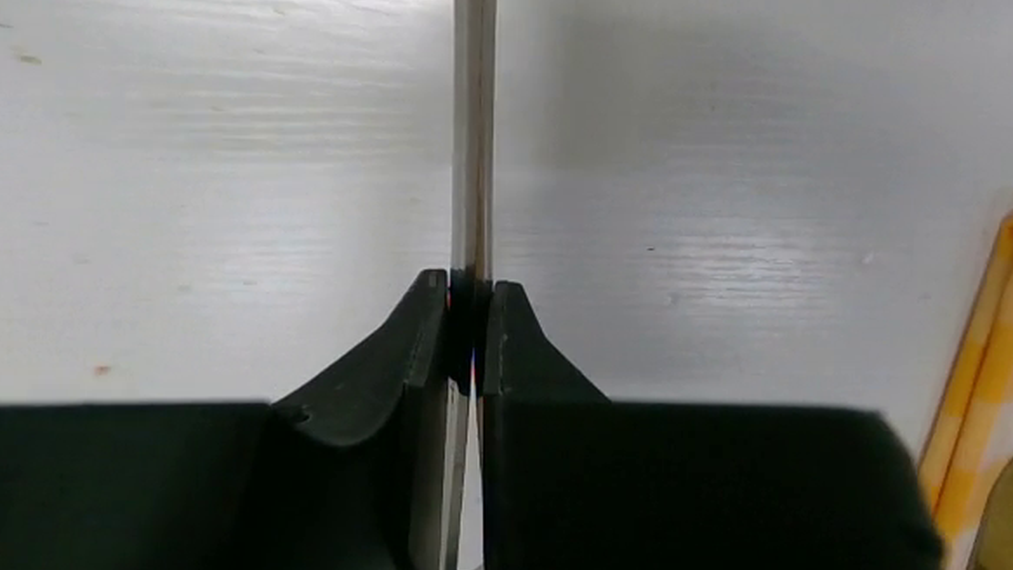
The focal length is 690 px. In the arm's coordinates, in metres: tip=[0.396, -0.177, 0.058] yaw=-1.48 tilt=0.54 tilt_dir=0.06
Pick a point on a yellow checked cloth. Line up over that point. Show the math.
Yellow checked cloth: pixel (999, 395)
Spot straight below the gripper: (476, 222)
Offset right in the image ~ 0.156 m
Offset up in the image ~ -0.052 m
Image right, in the arm's axes = (cos(yaw), sin(yaw)) = (cos(-1.48), sin(-1.48)) = (0.091, -0.996)
Image up, in the arm's axes = (-sin(yaw), cos(yaw)) = (0.996, 0.091)
Move = offset right * image right + offset up * image up = 0.156 * (0.091, -0.996) + (-0.052) * (0.996, 0.091) = (-0.038, -0.160) m
New position = tip + move = (0.396, -0.177) + (-0.038, -0.160) = (0.358, -0.337) m
Distance to move = sqrt((-0.038)**2 + (-0.160)**2) = 0.164 m
Lined up before the move (within 0.02 m)? 0.164 >= 0.02, so no
